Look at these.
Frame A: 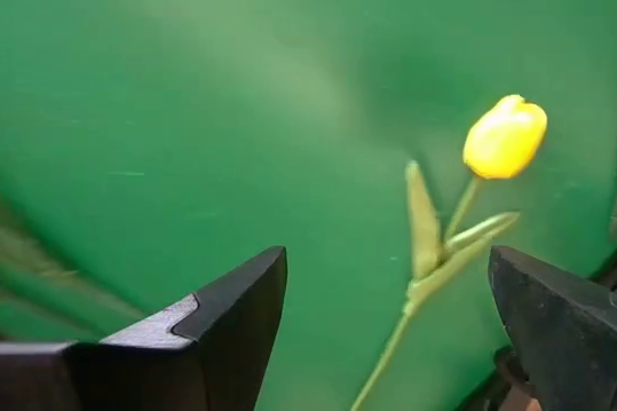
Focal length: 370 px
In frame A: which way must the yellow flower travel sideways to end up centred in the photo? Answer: Left.
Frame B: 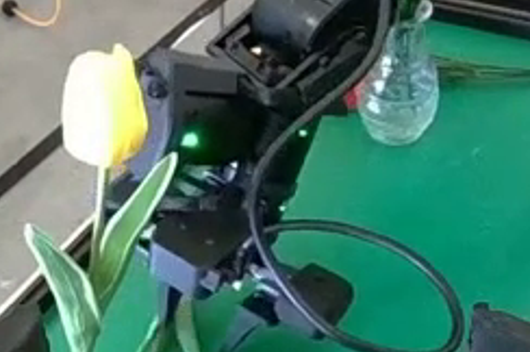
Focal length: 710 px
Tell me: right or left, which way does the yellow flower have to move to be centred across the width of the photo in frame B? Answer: Right.
